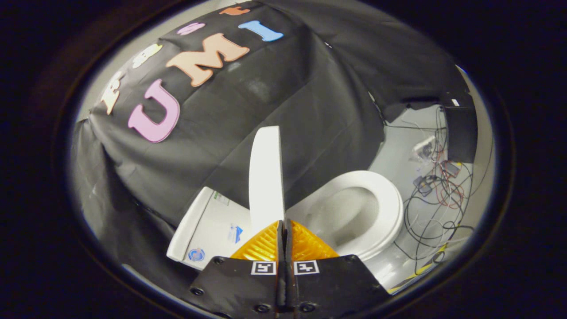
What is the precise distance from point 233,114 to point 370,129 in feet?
2.701

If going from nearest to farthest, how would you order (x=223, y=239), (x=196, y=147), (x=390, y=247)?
1. (x=223, y=239)
2. (x=390, y=247)
3. (x=196, y=147)

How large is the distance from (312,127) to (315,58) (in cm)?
54.0

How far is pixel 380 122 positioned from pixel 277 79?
79.4cm

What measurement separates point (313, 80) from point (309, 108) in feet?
0.693

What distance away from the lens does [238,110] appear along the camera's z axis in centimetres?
58.4

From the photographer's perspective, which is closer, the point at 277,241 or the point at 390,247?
the point at 277,241

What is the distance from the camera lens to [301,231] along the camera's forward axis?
114 millimetres

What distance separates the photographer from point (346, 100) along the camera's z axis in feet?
2.438

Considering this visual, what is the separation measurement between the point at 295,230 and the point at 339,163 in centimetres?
77.6

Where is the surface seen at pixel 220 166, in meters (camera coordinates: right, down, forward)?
(-0.300, 0.005, 0.612)

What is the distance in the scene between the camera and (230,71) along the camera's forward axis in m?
0.494

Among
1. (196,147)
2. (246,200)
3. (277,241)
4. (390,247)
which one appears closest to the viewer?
(277,241)

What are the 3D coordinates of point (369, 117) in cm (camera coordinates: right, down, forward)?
(55.3, -37.0, 81.0)

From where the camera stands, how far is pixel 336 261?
0.206 ft

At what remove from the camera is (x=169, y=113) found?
17.77 inches

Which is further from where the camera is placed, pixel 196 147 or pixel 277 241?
pixel 196 147

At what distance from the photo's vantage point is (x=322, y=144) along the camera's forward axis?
30.30 inches

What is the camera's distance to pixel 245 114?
60.3 cm

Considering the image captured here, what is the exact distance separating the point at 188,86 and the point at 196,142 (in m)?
0.309

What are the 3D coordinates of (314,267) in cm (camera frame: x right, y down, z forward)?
(1.5, 6.4, 5.9)

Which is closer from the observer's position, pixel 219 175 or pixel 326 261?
pixel 326 261

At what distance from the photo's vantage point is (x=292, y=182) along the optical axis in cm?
75.7
